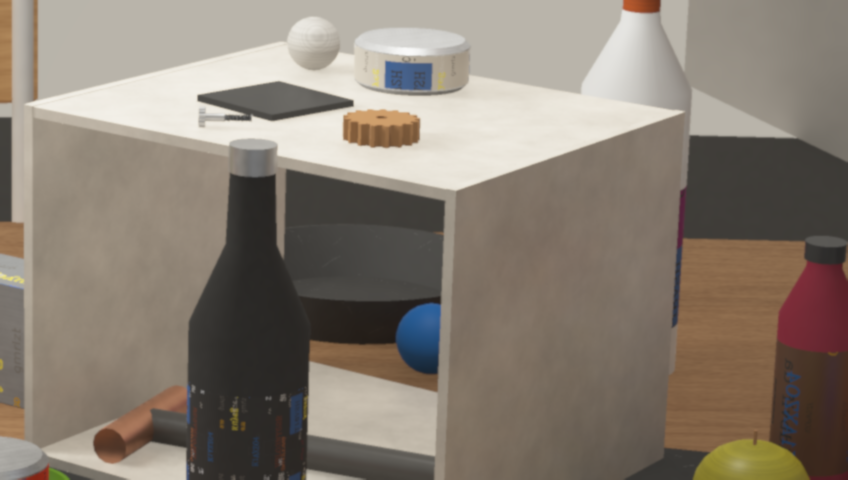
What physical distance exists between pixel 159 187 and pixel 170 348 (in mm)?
131

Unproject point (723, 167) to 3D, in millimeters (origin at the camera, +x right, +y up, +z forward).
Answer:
(668, 162, 6345)

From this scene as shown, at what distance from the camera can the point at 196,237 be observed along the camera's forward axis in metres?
2.173

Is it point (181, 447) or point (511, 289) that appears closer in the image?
point (511, 289)

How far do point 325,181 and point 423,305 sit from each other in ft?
12.546

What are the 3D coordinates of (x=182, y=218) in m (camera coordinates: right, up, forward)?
(-0.183, 0.016, 2.154)

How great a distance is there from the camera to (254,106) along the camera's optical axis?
198.9 centimetres

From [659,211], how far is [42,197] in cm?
43.9

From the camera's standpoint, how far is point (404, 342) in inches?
89.13

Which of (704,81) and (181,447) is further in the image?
(704,81)

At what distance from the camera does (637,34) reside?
2.237m

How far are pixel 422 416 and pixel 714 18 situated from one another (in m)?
4.953

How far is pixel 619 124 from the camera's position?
1999 mm

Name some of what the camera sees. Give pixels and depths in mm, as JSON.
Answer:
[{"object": "gear", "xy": [381, 128], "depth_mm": 1904}, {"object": "can", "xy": [411, 61], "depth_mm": 2053}]

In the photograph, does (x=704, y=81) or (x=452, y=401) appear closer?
(x=452, y=401)

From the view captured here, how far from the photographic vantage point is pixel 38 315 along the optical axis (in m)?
2.031

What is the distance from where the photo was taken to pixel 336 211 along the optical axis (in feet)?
19.202

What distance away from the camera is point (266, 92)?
80.06 inches
